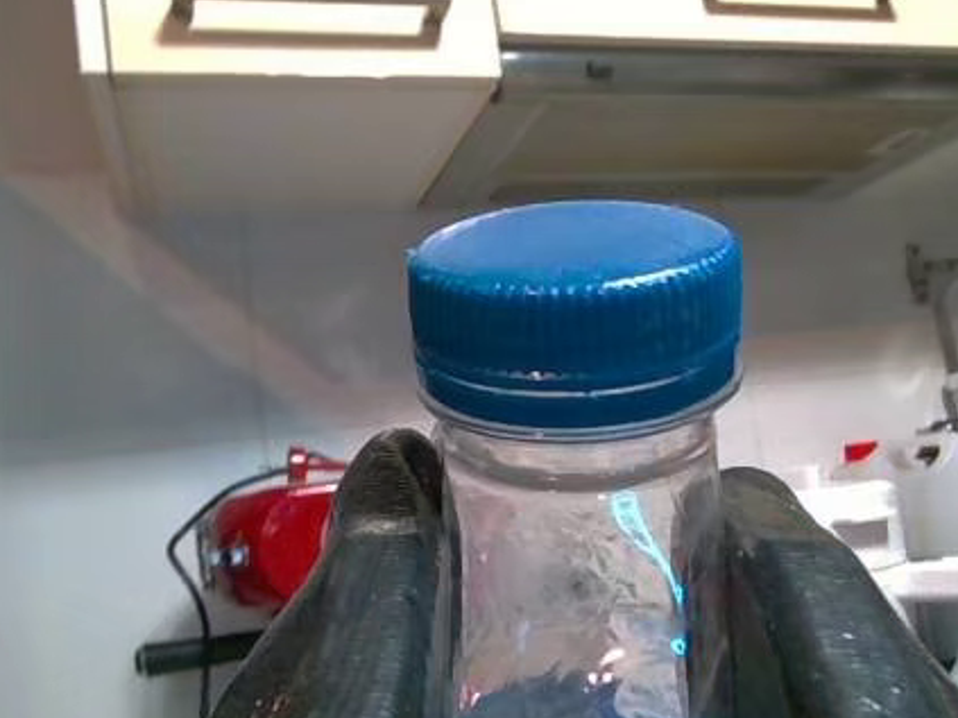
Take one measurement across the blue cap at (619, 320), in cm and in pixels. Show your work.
Real size ≈ 2.8 cm
Edges: (411, 320), (741, 320)
Apparent size = 741 − 411 = 330 px
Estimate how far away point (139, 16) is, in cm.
61.1
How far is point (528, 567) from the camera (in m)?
0.083
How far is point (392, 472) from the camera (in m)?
0.091
